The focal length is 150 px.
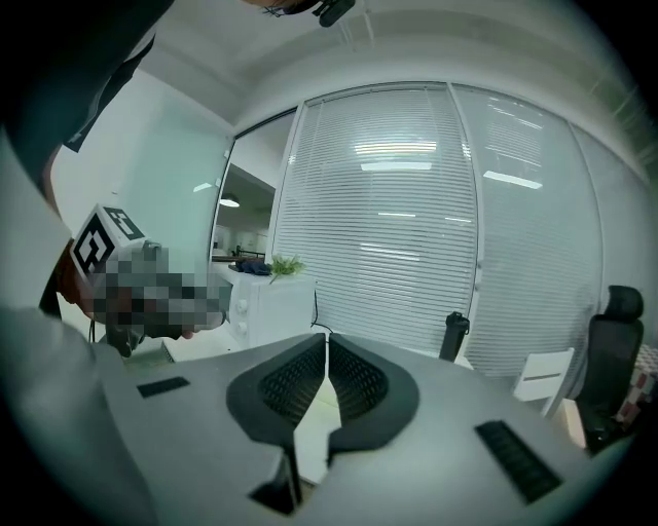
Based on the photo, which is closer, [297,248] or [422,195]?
[422,195]

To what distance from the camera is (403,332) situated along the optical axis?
0.642 meters

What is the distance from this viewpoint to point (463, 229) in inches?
22.07

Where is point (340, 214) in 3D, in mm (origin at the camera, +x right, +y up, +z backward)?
(58, 243, -800)

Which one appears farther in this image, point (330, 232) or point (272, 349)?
point (330, 232)

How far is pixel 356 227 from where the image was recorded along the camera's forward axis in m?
0.765

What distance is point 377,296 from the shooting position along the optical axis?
0.704 m

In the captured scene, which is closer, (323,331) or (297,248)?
(323,331)

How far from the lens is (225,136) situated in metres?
1.217

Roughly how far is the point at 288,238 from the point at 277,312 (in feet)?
1.730

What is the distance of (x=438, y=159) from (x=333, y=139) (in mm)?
635

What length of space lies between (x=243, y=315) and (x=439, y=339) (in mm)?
807

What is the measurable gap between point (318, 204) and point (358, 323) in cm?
67.4

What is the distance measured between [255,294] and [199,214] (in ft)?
4.575

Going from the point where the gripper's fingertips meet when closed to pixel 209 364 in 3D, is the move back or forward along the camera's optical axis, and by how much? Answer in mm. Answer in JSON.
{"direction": "back", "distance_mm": 56}

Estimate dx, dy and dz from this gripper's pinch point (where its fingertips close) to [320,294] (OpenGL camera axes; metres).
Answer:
(-0.045, -0.131, -0.711)

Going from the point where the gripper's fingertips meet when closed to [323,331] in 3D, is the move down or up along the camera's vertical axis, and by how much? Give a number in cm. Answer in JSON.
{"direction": "down", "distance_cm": 29.8}

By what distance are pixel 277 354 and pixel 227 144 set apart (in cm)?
208.5

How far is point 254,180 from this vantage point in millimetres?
1858

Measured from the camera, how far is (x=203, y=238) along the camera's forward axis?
4.166 feet

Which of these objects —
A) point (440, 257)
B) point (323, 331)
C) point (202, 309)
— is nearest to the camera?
point (202, 309)

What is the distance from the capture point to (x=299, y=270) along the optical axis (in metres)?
0.695

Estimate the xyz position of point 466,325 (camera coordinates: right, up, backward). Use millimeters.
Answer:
(505, -242, -438)

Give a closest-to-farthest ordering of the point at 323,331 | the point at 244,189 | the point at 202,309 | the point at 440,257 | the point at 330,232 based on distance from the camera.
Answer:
1. the point at 202,309
2. the point at 440,257
3. the point at 323,331
4. the point at 330,232
5. the point at 244,189

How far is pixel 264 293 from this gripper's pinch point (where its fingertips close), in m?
0.405

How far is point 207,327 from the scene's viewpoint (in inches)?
5.39

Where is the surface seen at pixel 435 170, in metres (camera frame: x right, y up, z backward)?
(0.517, 0.442, -0.610)
